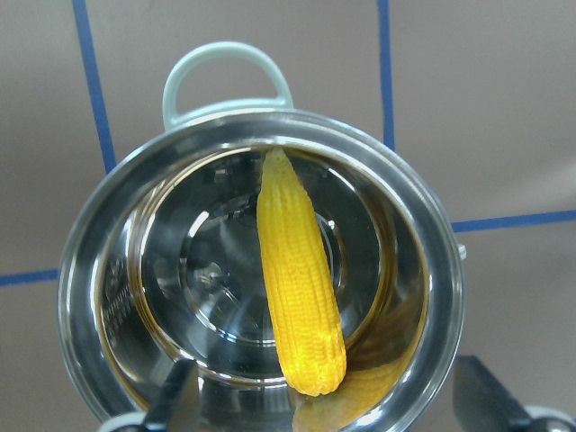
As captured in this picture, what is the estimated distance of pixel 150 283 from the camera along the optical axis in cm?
30.6

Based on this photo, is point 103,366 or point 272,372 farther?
point 272,372

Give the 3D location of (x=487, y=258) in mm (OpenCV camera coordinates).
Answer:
(180, 40, 382)

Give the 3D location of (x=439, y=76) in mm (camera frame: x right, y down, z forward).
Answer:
(122, -115, 345)

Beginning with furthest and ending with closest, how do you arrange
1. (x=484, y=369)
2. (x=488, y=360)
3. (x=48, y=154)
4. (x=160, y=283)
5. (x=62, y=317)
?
(x=488, y=360) → (x=48, y=154) → (x=160, y=283) → (x=62, y=317) → (x=484, y=369)

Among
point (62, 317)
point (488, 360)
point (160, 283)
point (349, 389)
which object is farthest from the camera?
point (488, 360)

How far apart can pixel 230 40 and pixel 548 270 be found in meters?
0.35

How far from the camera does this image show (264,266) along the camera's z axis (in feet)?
0.94

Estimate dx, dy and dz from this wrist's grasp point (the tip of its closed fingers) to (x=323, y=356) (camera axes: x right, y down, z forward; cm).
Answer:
(1.0, 3.9, 12.5)

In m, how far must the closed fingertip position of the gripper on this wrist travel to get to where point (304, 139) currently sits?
0.12

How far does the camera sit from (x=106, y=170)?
1.115ft

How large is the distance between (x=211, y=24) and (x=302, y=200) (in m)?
0.16

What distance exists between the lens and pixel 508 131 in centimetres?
35.9

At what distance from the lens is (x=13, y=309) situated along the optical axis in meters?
0.36

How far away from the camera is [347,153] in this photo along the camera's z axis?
22.6cm

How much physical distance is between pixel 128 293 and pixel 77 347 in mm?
57

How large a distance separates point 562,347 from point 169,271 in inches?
15.03

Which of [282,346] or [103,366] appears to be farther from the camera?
[282,346]

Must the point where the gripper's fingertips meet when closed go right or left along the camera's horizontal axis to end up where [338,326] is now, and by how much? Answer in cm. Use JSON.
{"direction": "right", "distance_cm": 2.1}

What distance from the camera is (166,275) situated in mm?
315

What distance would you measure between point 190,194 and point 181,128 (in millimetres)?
90

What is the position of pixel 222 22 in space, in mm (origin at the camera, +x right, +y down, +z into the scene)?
(-54, -150, 323)

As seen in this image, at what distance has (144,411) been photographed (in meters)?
0.25

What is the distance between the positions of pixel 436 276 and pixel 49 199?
0.30 meters

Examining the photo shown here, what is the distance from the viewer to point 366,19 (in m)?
0.33

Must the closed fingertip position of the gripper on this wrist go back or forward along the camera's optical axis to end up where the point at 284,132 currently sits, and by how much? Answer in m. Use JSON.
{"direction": "forward", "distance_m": 0.060}
